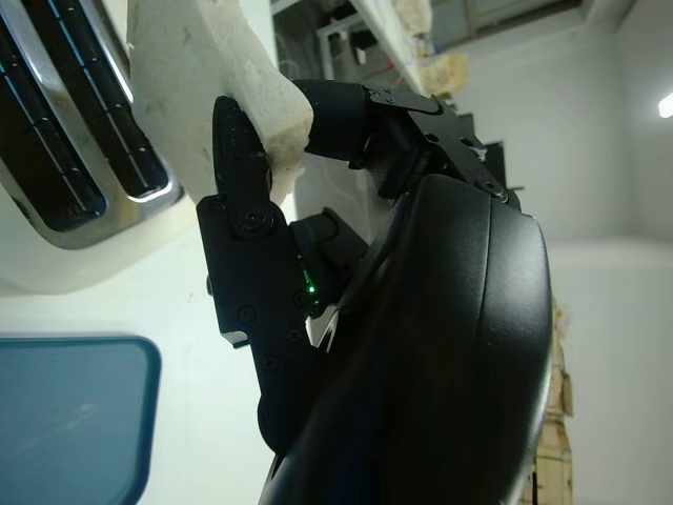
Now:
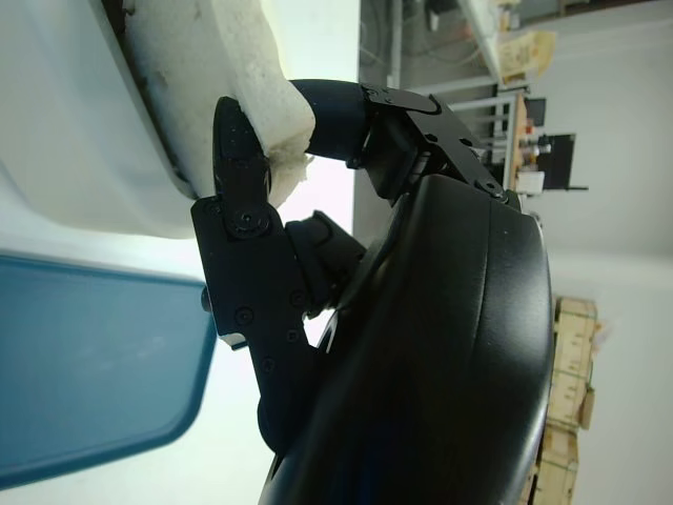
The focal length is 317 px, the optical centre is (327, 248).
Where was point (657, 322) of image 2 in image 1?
[611, 300]
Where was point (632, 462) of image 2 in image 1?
[620, 440]
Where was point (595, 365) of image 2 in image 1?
[565, 351]
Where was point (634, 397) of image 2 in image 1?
[607, 375]
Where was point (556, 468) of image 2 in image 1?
[552, 461]
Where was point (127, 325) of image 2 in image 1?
[48, 397]
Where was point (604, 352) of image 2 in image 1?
[569, 339]
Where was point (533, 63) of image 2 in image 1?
[452, 83]
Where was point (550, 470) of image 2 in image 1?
[546, 465]
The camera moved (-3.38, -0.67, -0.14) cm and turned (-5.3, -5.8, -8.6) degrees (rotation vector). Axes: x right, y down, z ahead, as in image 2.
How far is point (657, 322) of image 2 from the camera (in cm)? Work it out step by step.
Match in image 1: (611, 300)
Lens distortion: too large to triangulate
Depth by eye ≈ 262.9 cm
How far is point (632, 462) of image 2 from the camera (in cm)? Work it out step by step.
Match in image 1: (620, 440)
Lens distortion: too large to triangulate
Depth by eye ≈ 249.5 cm
